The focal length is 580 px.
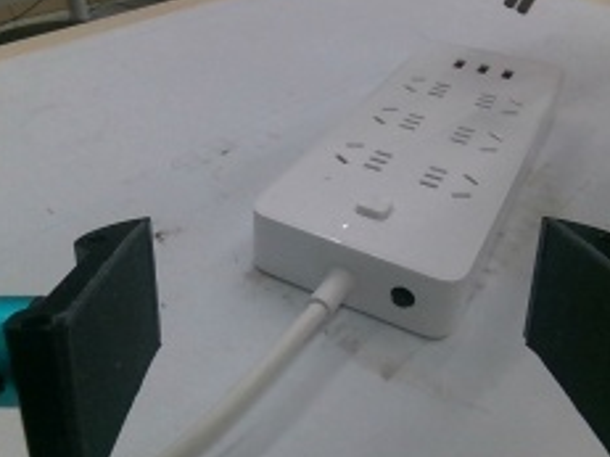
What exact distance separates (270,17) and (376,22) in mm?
89

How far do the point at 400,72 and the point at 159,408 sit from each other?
230 millimetres

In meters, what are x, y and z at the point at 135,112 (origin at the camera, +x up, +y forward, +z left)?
(0.071, 0.350, 0.103)

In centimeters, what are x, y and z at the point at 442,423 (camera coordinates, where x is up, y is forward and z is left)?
(-6.3, 18.4, -4.4)

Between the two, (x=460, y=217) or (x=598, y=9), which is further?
(x=598, y=9)

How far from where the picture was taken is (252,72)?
39.8 cm

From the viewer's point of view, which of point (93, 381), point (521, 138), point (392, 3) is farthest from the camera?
point (392, 3)

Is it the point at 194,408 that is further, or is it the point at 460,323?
the point at 460,323

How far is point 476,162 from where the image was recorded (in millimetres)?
256

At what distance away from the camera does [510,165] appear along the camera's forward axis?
0.837 ft

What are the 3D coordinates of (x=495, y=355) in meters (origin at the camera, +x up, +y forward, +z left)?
(-0.046, 0.207, -0.069)

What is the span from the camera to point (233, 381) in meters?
0.195

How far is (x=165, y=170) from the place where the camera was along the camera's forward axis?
29.9 cm

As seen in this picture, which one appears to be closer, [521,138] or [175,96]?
[521,138]

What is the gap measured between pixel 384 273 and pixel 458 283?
0.085 ft

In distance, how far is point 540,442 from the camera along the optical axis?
18.0 centimetres

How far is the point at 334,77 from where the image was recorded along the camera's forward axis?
39.6cm

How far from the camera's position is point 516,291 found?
23.4 centimetres

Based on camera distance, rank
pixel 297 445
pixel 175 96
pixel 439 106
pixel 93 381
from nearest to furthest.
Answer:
pixel 93 381 < pixel 297 445 < pixel 439 106 < pixel 175 96

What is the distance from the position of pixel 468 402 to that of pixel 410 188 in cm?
8.9

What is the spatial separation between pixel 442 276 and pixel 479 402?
4.4 cm

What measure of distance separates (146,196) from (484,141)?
0.164 m

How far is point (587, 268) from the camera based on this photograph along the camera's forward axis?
94 millimetres
